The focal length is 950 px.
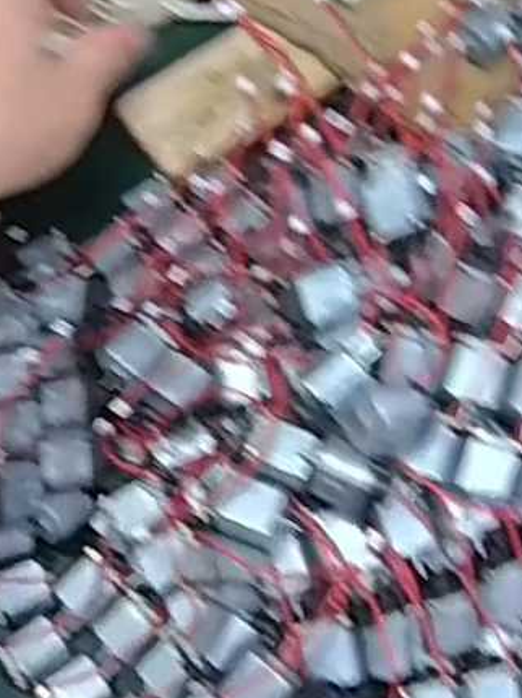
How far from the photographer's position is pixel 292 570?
292mm

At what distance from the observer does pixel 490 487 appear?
0.276m

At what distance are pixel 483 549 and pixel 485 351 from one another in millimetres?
62

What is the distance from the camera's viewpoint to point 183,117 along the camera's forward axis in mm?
392

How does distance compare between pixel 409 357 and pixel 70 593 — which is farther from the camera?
pixel 70 593

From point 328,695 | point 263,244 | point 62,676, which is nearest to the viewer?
point 328,695

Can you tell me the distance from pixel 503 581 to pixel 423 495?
3.7 cm

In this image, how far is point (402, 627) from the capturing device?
0.286 meters

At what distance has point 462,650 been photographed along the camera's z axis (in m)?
0.289

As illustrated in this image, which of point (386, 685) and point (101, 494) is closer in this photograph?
point (386, 685)

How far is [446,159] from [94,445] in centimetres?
15.0

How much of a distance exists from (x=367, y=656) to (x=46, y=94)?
0.212m

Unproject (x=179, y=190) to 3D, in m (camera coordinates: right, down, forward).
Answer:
(-0.032, -0.063, 0.381)

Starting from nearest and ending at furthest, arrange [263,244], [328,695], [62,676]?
[328,695]
[62,676]
[263,244]

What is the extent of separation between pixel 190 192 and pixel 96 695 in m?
0.190

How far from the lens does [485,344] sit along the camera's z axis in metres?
0.286

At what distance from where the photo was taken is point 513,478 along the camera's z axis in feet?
0.907

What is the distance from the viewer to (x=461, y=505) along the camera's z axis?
288 millimetres

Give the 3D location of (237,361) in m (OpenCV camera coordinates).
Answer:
(-0.007, 0.004, 0.313)

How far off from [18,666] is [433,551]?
143mm

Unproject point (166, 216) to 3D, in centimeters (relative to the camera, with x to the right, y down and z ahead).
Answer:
(-3.7, -5.2, 37.9)

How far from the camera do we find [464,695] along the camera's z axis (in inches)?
11.27
